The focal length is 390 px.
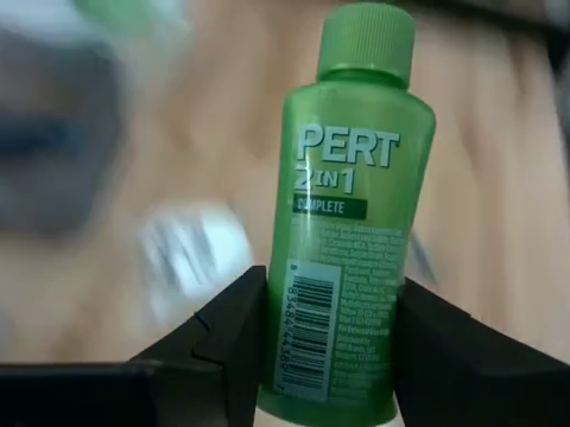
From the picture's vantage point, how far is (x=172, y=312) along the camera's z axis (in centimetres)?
28.0

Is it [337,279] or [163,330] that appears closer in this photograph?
[337,279]

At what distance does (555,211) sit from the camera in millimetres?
383

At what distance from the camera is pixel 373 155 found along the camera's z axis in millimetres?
82

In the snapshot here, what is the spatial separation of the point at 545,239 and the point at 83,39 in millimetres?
509

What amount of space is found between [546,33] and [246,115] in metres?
0.398

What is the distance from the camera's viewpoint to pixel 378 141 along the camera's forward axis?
82 millimetres

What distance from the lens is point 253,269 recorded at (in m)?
0.105

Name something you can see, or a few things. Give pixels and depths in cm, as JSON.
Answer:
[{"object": "cap", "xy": [368, 29], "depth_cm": 8.5}, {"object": "small bright green bottle", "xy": [350, 225], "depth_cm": 8.2}]

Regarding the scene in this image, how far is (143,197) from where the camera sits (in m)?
0.337

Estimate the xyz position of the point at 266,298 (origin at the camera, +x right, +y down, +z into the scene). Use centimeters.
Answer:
(-0.4, 2.0, 9.2)

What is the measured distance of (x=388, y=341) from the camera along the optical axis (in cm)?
8.6

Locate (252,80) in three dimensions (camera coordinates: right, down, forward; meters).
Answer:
(-0.036, -0.149, 0.429)

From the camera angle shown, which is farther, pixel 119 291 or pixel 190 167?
pixel 190 167

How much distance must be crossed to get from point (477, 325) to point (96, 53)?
1.432 ft

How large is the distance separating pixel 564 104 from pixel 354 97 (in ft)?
1.577

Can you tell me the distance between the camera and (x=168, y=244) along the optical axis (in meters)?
0.307

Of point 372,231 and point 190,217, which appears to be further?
point 190,217
